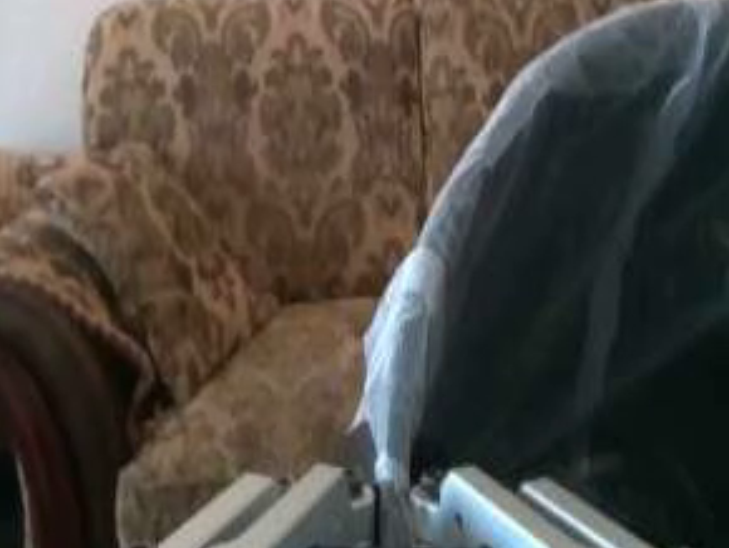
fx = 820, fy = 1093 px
Point (297, 395) has a depth from the camera of 1.3 metres.
Between point (26, 539) and point (345, 169), the one that comes first in depth is point (26, 539).
The z-distance from the camera to point (28, 119) is 2.1 metres.
The camera is separated from point (16, 262) by 1.3 metres.
As the crow flies, point (28, 119) to point (1, 418) is 1.0 metres.
In camera coordinates, point (54, 320) has a depth of 1.3 metres.
Point (1, 418) appears at a camera distance of 1.2 metres.
